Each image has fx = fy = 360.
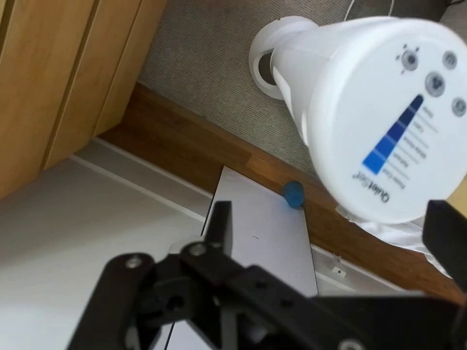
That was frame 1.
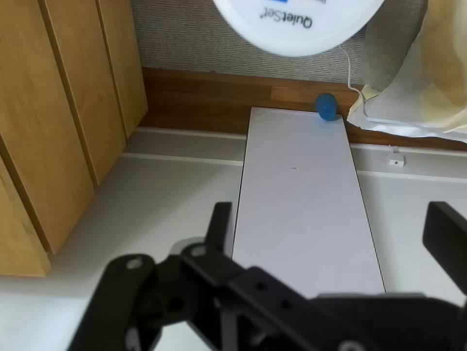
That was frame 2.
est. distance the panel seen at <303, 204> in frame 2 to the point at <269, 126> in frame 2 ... 37.6cm
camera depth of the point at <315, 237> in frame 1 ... 134.3cm
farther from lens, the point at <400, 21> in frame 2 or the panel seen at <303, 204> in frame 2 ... The panel seen at <303, 204> in frame 2
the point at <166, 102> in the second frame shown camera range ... 129.8cm
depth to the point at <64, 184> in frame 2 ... 81.1cm
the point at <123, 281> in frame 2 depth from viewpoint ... 10.1cm
